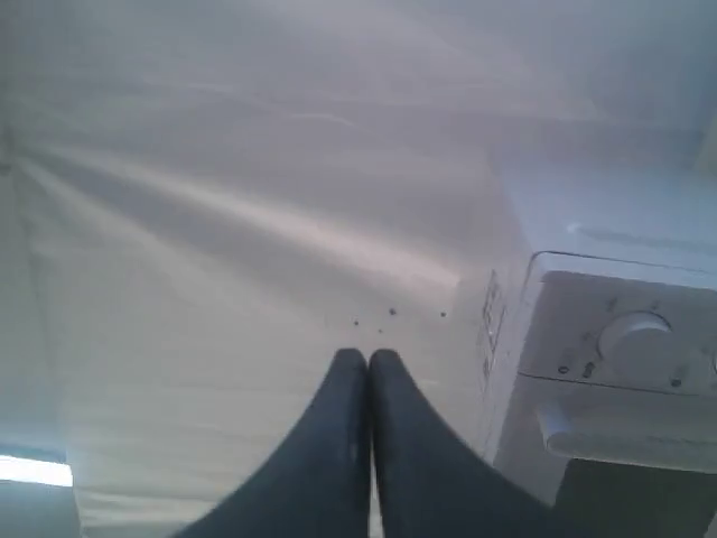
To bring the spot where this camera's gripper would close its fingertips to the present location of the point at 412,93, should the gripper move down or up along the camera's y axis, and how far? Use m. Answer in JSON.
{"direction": "up", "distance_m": 0.228}

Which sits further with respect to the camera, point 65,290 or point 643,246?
point 65,290

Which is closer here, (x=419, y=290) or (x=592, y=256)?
(x=592, y=256)

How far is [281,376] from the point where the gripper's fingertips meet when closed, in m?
0.765

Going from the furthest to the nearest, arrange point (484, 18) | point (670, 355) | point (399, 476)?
point (484, 18), point (670, 355), point (399, 476)

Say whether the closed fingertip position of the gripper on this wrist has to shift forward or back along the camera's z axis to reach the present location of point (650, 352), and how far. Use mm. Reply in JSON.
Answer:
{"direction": "forward", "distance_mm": 246}

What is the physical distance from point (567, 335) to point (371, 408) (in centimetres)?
32.6

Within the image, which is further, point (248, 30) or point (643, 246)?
point (248, 30)

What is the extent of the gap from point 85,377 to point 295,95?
0.554 meters

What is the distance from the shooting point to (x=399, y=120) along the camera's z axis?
0.721 meters

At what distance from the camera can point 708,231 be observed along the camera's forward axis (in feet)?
1.645

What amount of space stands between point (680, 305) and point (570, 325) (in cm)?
6.8

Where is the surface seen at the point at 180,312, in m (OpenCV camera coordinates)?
(-0.265, 0.098, 0.834)

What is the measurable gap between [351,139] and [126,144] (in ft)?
0.994

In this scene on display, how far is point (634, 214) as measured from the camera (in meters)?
0.526

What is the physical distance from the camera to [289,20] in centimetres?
68.8

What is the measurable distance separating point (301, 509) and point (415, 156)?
27.33 inches

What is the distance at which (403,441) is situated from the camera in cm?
8.1

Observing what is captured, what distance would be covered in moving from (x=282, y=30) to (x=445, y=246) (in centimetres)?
35.4

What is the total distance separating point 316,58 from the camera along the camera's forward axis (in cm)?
70.2

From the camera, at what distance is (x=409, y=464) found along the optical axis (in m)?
0.075

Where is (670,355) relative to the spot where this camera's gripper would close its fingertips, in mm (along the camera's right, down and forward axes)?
(206, 39, 245)

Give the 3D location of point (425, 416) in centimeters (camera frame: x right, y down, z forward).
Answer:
(1.1, 2.7, 9.0)

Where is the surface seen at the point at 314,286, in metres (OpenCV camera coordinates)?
(-0.063, 0.058, 0.805)

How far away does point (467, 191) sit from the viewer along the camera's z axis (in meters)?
0.748

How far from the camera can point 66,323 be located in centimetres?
84.6

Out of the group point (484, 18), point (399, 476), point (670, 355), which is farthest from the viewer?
point (484, 18)
